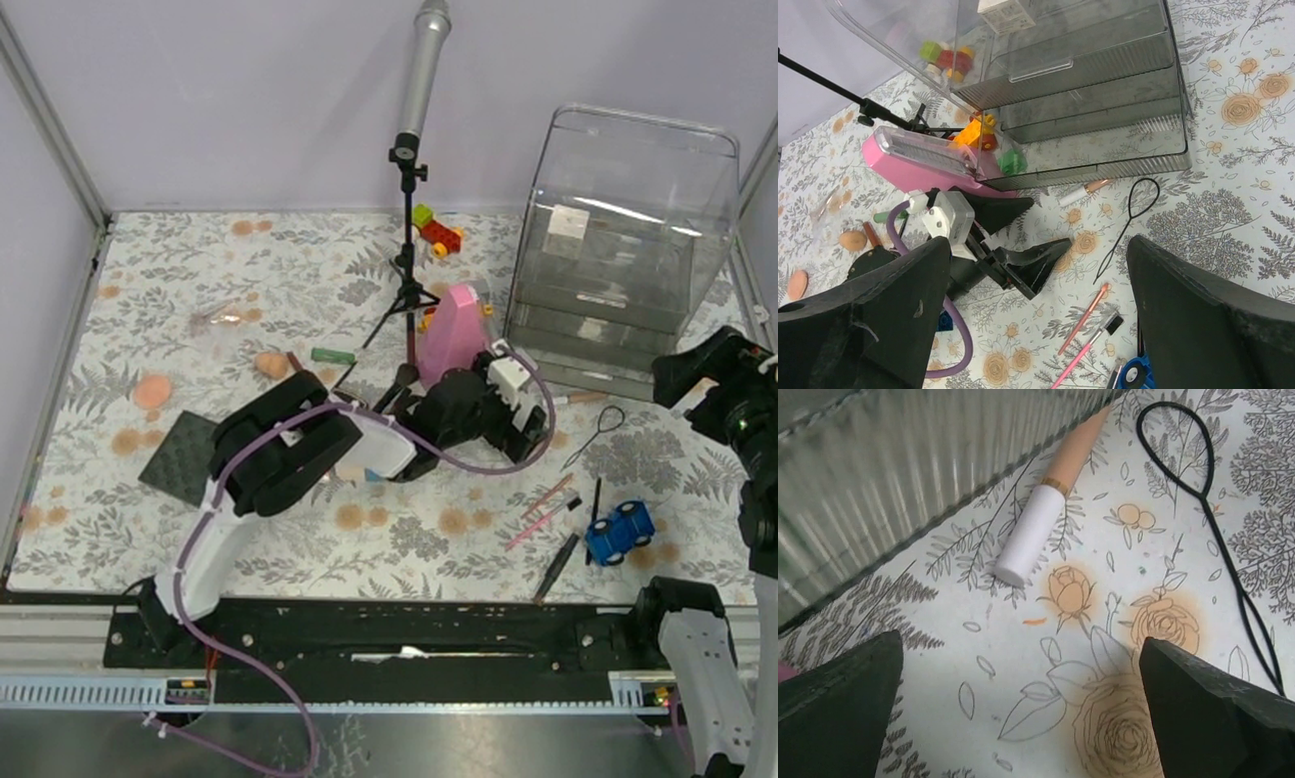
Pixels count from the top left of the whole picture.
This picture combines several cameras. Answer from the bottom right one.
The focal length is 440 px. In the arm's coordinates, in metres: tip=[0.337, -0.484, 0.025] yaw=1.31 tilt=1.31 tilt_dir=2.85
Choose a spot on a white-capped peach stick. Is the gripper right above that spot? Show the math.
White-capped peach stick: at (1043, 513)
Going straight down, the gripper lands at: (1019, 657)
Error right in the picture ≈ 0.007 m
Error up in the picture ≈ 0.053 m
Picture right, in the arm's axes = (cos(yaw), sin(yaw)) = (cos(1.31), sin(1.31)) = (0.258, 0.966)
Picture up, in the arm's axes = (-sin(yaw), cos(yaw)) = (-0.966, 0.258)
Move = error right · picture right + error up · picture up = 0.007 · (0.258, 0.966) + 0.053 · (-0.966, 0.258) = (-0.049, 0.020) m
New position = tip + move = (0.337, -0.484) + (-0.049, 0.020) = (0.288, -0.464) m
Length of the move = √((-0.049)² + 0.020²) = 0.053 m
Lined up (within 0.02 m)? 0.053 ≥ 0.02, so no
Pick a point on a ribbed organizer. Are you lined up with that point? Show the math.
Ribbed organizer: at (901, 456)
Going straight down, the gripper lands at: (1019, 657)
Error right in the picture ≈ -0.030 m
Error up in the picture ≈ 0.013 m
Picture right, in the arm's axes = (cos(yaw), sin(yaw)) = (cos(1.31), sin(1.31)) = (0.258, 0.966)
Picture up, in the arm's axes = (-sin(yaw), cos(yaw)) = (-0.966, 0.258)
Move = error right · picture right + error up · picture up = -0.030 · (0.258, 0.966) + 0.013 · (-0.966, 0.258) = (-0.020, -0.026) m
New position = tip + move = (0.337, -0.484) + (-0.020, -0.026) = (0.317, -0.510) m
Length of the move = √((-0.020)² + (-0.026)²) = 0.033 m
Lined up (within 0.02 m)? 0.033 ≥ 0.02, so no
